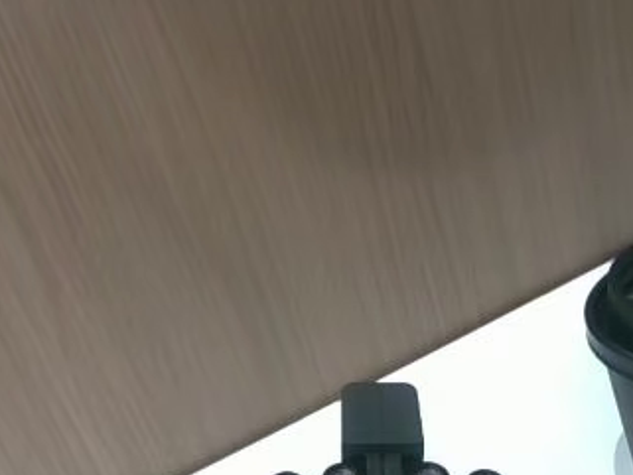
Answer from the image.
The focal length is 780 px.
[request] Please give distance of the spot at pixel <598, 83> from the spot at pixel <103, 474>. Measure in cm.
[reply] Around 34.5 cm.
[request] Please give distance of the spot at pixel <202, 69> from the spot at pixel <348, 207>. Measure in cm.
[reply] Around 10.4 cm.
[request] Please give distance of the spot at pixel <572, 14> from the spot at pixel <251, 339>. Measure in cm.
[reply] Around 24.9 cm.
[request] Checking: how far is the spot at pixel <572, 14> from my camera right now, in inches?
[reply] Estimated at 16.6 in.
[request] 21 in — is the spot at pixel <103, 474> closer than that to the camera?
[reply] Yes
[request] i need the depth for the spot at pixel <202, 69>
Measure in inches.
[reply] The camera is 13.9 in from the spot at pixel <202, 69>.
